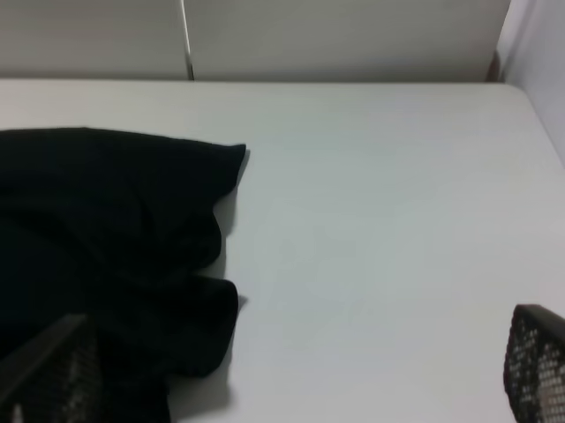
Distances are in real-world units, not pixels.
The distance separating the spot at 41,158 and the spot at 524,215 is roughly 49.3 cm.
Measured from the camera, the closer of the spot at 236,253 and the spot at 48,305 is the spot at 48,305.
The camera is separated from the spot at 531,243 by 51.3 cm.
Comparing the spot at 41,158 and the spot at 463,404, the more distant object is the spot at 41,158.
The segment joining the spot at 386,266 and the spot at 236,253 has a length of 13.9 cm.
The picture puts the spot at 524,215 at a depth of 53.7 cm.
